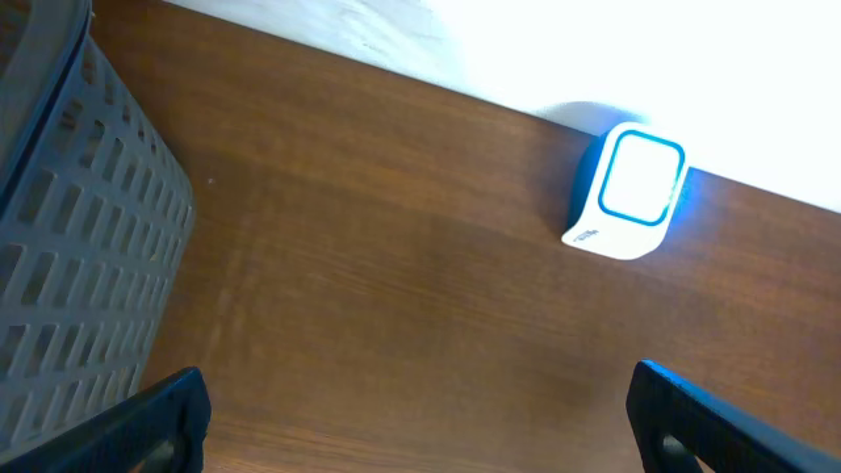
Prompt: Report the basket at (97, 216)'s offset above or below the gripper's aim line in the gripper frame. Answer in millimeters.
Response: The up/down offset of the basket at (97, 216) from the tool axis, in the end effector's frame, is 27 millimeters down.

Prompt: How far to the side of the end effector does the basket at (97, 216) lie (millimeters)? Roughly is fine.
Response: Compared with the fingertips, the basket at (97, 216) sits off to the side by 193 millimeters to the left.

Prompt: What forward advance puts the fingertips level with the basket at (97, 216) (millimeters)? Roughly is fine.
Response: Depth-wise, along the approach, the basket at (97, 216) lies in front of the fingers by 162 millimeters.

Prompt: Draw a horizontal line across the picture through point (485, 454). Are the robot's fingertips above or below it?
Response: In the picture, the robot's fingertips are above point (485, 454).

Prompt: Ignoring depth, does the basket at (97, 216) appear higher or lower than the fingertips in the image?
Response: The basket at (97, 216) is higher in the image.

